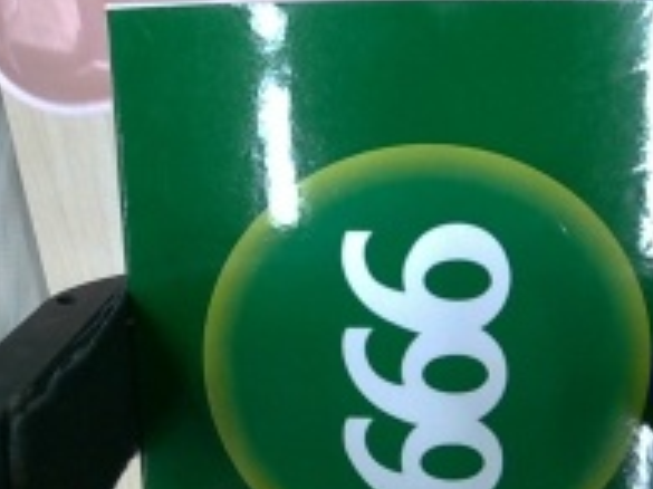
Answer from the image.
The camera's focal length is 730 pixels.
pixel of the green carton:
column 433, row 373
